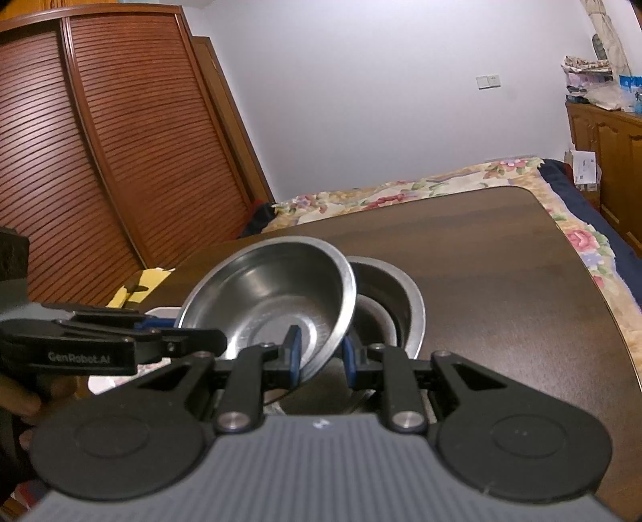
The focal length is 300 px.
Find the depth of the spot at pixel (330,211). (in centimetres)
Approx. 138.2 centimetres.
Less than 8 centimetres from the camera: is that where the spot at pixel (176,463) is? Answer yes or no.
Yes.
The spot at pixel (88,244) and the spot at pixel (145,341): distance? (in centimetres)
Approx. 93.0 centimetres.
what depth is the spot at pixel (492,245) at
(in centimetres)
Approx. 26.3 centimetres.
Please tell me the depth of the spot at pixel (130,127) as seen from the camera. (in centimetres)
Approx. 88.4 centimetres.
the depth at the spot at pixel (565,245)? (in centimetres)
Approx. 21.2 centimetres.
